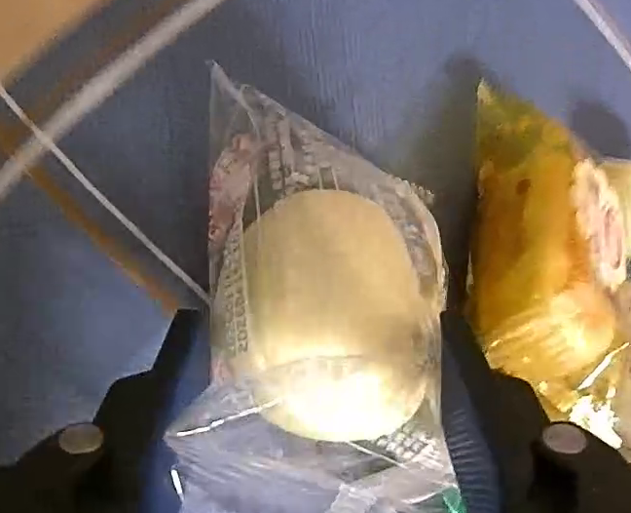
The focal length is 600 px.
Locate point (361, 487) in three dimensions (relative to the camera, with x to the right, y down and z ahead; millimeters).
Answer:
(10, 53, 130)

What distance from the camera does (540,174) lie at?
169 millimetres

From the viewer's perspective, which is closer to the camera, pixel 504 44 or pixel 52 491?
pixel 52 491

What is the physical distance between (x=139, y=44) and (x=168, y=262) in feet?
0.207

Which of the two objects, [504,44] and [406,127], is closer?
[406,127]

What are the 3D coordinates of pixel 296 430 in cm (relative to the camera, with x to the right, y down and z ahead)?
(-0.4, 3.7, 12.4)

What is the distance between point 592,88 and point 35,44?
0.755 feet

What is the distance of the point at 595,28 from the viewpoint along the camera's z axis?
0.255 metres

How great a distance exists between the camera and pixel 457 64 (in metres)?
0.209

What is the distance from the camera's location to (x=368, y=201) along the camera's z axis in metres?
0.140

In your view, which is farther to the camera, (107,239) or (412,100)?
(412,100)

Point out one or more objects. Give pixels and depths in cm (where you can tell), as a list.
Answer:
- clear wrapper (338, 275)
- yellow cake packet (533, 246): 16.0 cm

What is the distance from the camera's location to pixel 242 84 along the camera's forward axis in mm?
171

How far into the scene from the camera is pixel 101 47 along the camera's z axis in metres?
0.153

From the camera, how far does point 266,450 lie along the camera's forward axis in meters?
0.126

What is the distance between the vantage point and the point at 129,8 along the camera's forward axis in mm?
158

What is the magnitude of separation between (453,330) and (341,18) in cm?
12.2

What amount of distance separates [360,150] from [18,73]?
0.348 ft
